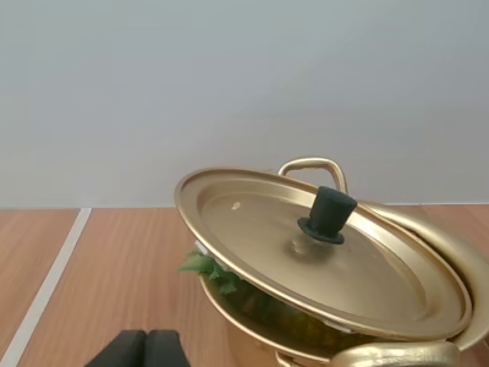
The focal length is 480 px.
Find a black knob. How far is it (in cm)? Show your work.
Location: (333, 207)
Endpoints: (318, 240), (335, 190)
Size in pixels = √((335 - 318)² + (240 - 190)²) = 53 px
True size ≈ 2.9 cm
Distance = focal length · true size / size in pixels = 480 · 2.9 / 53 = 26.3 cm
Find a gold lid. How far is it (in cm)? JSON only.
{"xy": [379, 284], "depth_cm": 25.0}
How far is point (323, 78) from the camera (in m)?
0.417
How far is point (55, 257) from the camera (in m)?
0.420
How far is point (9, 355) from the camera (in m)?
0.318
